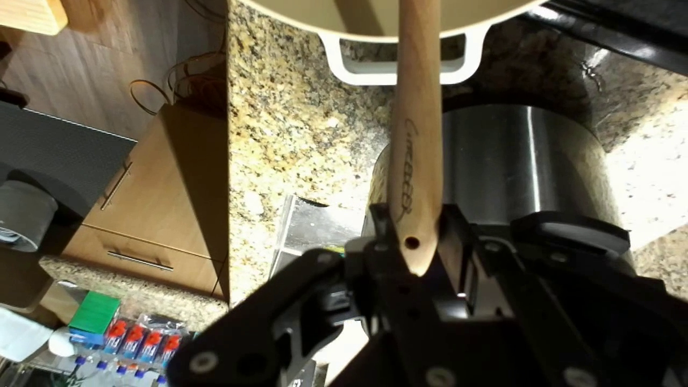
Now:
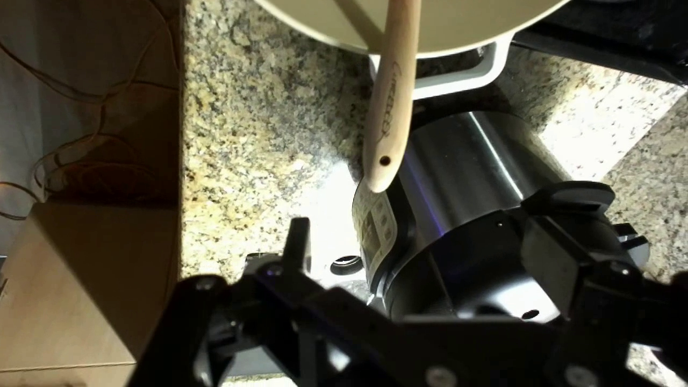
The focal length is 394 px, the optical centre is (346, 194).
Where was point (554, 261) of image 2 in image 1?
on the gripper
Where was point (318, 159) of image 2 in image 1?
[353, 121]
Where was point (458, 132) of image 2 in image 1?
[490, 125]
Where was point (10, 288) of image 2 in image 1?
[133, 170]
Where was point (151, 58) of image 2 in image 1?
out of view
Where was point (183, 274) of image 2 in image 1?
[230, 197]
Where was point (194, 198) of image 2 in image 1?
[238, 132]
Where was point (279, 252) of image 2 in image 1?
[315, 201]
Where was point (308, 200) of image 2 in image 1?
[342, 158]
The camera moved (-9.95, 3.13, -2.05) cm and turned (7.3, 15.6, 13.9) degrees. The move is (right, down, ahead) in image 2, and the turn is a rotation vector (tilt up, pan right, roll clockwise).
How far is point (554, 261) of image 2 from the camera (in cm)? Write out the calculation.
Same point in image 1: it moves with the camera, so can't triangulate
Depth by eye: about 13.7 cm
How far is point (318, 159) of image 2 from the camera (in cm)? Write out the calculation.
Same point in image 1: (353, 121)
Lens distortion: small
Corrected for the turn = (353, 121) rotated by (-7.3, -15.6, -13.9) degrees = (233, 184)
Parallax in x = 233 - 318 = -85 px
Pixels from centre = 233 - 346 = -113 px
Depth = (focal length * move right - pixels from centre * move ahead) / parallax = (394 * (-9.95) - (-113) * (-2.05)) / (-85) = (-3920.3 - 231.65) / (-85) = -4151.95 / (-85) = 48.8 cm
